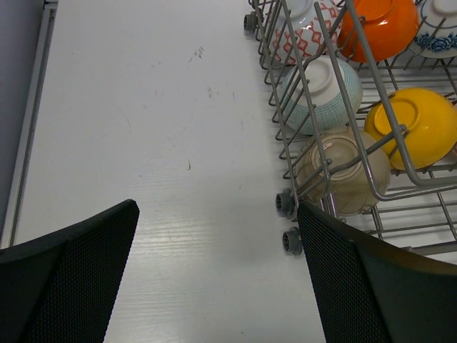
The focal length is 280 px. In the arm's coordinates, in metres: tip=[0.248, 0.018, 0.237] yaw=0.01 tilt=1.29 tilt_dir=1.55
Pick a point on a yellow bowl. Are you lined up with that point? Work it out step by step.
Yellow bowl: pixel (427, 113)
Going straight down, the gripper lands at: (205, 258)
Error right in the picture ≈ 0.255 m
Error up in the picture ≈ 0.156 m
Picture right, in the arm's axes = (cos(yaw), sin(yaw)) = (cos(0.01), sin(0.01)) = (1.000, 0.010)
Picture up, in the arm's axes = (-sin(yaw), cos(yaw)) = (-0.010, 1.000)
Move = error right × picture right + error up × picture up = 0.255 × (1.000, 0.010) + 0.156 × (-0.010, 1.000) = (0.253, 0.159) m
Goal = tip + move = (0.248, 0.018) + (0.253, 0.159) = (0.501, 0.177) m
Length of the move = √(0.253² + 0.159²) = 0.299 m
Lined up (within 0.02 m)? 0.299 ≥ 0.02, so no
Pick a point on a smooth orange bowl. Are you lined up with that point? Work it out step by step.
Smooth orange bowl: pixel (390, 26)
Going straight down, the gripper lands at: (205, 258)
Error right in the picture ≈ 0.243 m
Error up in the picture ≈ 0.304 m
Picture right, in the arm's axes = (cos(yaw), sin(yaw)) = (cos(0.01), sin(0.01)) = (1.000, 0.010)
Picture up, in the arm's axes = (-sin(yaw), cos(yaw)) = (-0.010, 1.000)
Move = error right × picture right + error up × picture up = 0.243 × (1.000, 0.010) + 0.304 × (-0.010, 1.000) = (0.240, 0.306) m
Goal = tip + move = (0.248, 0.018) + (0.240, 0.306) = (0.488, 0.324) m
Length of the move = √(0.240² + 0.306²) = 0.389 m
Lined up (within 0.02 m)? 0.389 ≥ 0.02, so no
